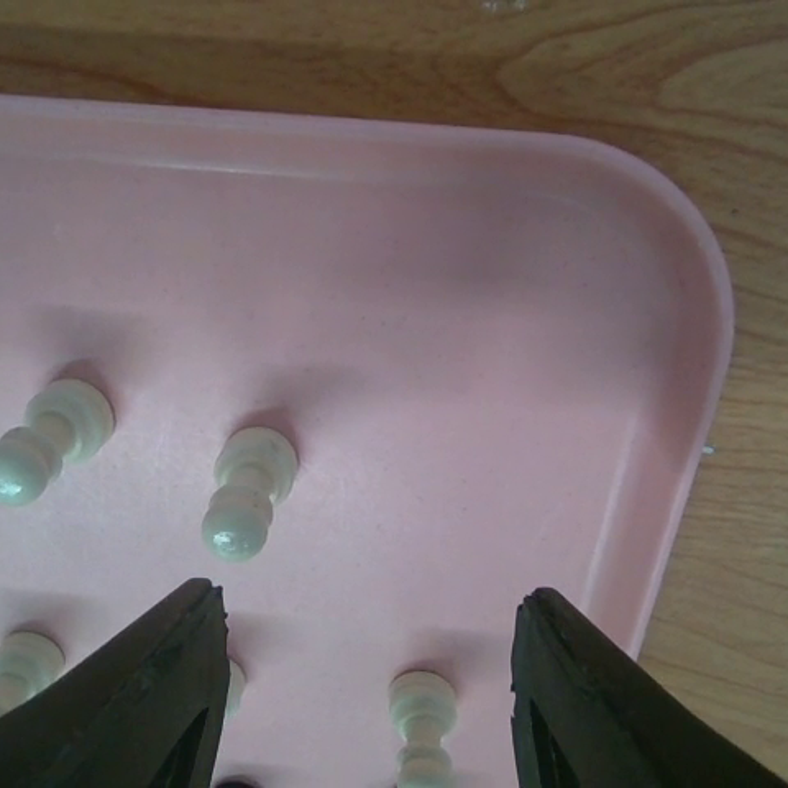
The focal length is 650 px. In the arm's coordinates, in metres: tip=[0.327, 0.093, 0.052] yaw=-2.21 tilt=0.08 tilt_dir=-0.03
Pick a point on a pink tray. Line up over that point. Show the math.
Pink tray: pixel (478, 319)
Where the gripper would land: (386, 486)
Error right in the image ≈ 0.017 m
Error up in the image ≈ 0.036 m
Image right, in the arm's axes = (cos(yaw), sin(yaw)) = (cos(-2.21), sin(-2.21)) = (-0.597, -0.803)
Image up, in the arm's axes = (-sin(yaw), cos(yaw)) = (0.803, -0.597)
Move = error right × image right + error up × image up = 0.017 × (-0.597, -0.803) + 0.036 × (0.803, -0.597) = (0.019, -0.035) m
Goal = tip + move = (0.327, 0.093) + (0.019, -0.035) = (0.346, 0.058) m
Distance to move = √(0.019² + (-0.035)²) = 0.040 m
Lined up already (within 0.02 m)? 0.040 ≥ 0.02, so no
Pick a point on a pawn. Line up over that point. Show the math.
Pawn: pixel (69, 422)
Where the gripper would land: (386, 486)
Error right in the image ≈ -0.058 m
Error up in the image ≈ 0.018 m
Image right, in the arm's axes = (cos(yaw), sin(yaw)) = (cos(-2.21), sin(-2.21)) = (-0.597, -0.803)
Image up, in the arm's axes = (-sin(yaw), cos(yaw)) = (0.803, -0.597)
Move = error right × image right + error up × image up = -0.058 × (-0.597, -0.803) + 0.018 × (0.803, -0.597) = (0.049, 0.036) m
Goal = tip + move = (0.327, 0.093) + (0.049, 0.036) = (0.376, 0.129) m
Distance to move = √(0.049² + 0.036²) = 0.061 m
Lined up already (within 0.02 m)? 0.061 ≥ 0.02, so no
